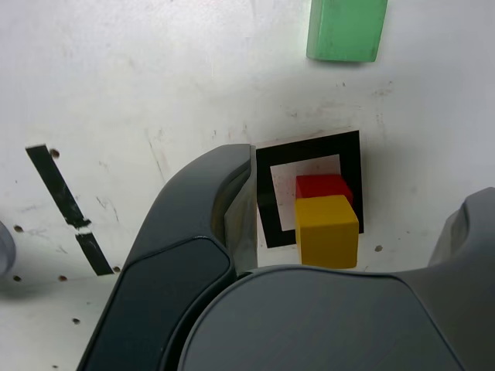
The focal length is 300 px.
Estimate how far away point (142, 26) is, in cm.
22.4
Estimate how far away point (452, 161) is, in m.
0.266
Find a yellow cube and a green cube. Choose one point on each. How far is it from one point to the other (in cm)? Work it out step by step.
Yellow cube: at (327, 224), depth ≈ 20.4 cm
Green cube: at (346, 27), depth ≈ 18.6 cm
Difference across the image ≈ 12.5 cm
Depth difference = 20.4 - 18.6 = 1.8 cm
Total distance = √(difference across the image² + depth difference²) = √(12.5² + 1.8²) = 12.6 cm
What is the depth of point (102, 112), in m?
0.255
